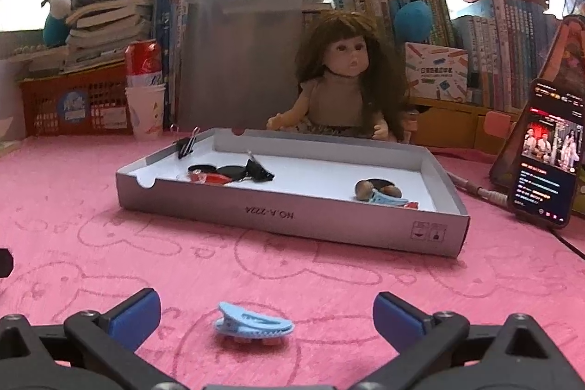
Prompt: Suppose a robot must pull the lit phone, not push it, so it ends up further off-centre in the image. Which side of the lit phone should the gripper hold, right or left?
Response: Right

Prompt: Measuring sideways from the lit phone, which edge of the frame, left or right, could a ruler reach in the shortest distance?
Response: Right

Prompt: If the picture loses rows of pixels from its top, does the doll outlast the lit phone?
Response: No

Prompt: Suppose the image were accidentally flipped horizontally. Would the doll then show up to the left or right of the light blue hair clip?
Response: Left

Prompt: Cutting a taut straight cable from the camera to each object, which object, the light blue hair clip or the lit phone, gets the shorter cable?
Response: The light blue hair clip

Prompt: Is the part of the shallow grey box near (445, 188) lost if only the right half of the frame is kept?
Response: No

